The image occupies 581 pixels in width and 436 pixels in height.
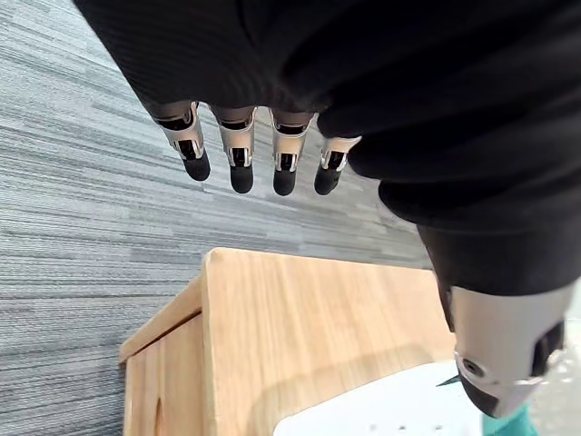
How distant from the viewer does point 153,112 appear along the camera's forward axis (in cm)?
10.5

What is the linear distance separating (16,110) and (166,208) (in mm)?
403

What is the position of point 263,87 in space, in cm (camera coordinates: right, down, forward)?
(-0.9, -3.7, 7.5)

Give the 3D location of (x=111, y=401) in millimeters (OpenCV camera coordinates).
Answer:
(-351, 331, 524)

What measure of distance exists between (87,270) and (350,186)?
1.262 metres

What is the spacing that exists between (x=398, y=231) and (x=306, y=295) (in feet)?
4.932

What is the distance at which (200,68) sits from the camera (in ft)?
0.226

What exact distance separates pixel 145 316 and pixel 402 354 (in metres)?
0.553

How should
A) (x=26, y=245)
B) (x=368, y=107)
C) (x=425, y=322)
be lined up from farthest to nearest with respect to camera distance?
(x=26, y=245) > (x=425, y=322) > (x=368, y=107)

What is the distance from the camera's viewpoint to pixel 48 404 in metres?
0.471

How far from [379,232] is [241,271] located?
1.333 meters

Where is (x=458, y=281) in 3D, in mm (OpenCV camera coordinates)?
(39, 13, 67)

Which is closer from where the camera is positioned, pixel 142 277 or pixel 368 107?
pixel 368 107

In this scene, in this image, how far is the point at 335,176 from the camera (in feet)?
0.529

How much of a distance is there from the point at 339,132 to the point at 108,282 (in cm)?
71.0

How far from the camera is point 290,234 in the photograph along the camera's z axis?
3.445ft

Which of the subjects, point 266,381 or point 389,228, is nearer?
point 266,381

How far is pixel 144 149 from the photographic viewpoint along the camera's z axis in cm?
83.1

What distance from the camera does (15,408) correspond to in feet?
1.453

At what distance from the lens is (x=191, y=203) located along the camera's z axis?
2.762ft

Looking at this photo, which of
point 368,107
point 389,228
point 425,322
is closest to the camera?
point 368,107

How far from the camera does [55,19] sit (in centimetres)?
85.4

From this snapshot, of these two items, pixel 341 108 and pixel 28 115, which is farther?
pixel 28 115
